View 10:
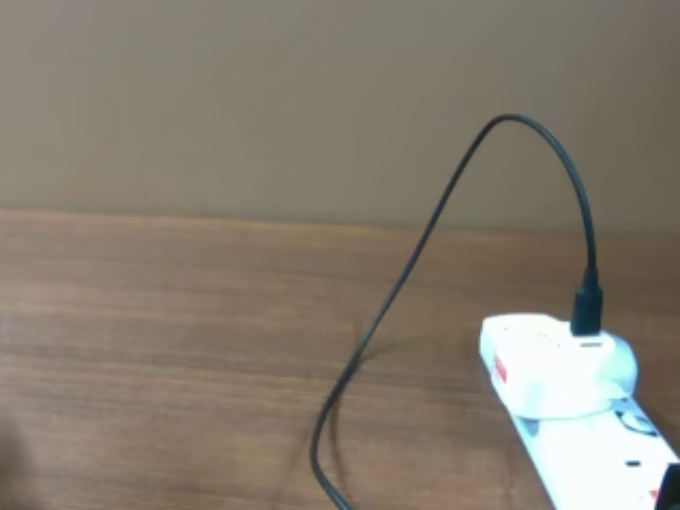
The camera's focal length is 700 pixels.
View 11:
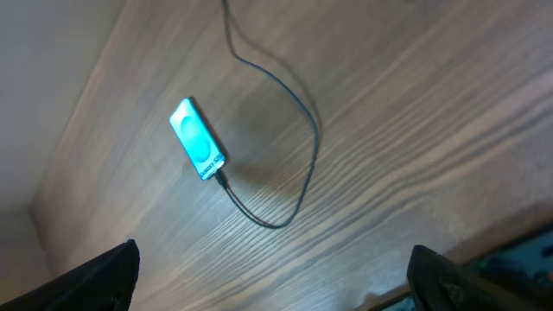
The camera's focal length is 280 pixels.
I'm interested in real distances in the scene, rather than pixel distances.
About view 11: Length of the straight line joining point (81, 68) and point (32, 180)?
About 46.1 cm.
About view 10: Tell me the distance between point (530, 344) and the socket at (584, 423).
approx 4.7 cm
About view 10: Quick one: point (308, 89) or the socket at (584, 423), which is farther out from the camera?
I think point (308, 89).
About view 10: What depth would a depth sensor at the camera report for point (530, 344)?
About 36.9 cm.
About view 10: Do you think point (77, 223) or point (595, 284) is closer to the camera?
Looks like point (595, 284).
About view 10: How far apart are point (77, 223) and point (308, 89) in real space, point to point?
Looks like 24.5 cm.
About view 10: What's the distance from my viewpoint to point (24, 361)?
Point (24, 361) sits about 43.8 cm away.
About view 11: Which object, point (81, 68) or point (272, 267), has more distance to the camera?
Point (81, 68) lies farther out.
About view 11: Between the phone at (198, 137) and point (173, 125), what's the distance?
About 7.1 cm apart.
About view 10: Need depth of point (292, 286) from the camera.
Around 53.9 cm.
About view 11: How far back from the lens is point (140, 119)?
Around 60.1 cm.
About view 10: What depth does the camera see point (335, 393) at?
It's 42.0 cm away.
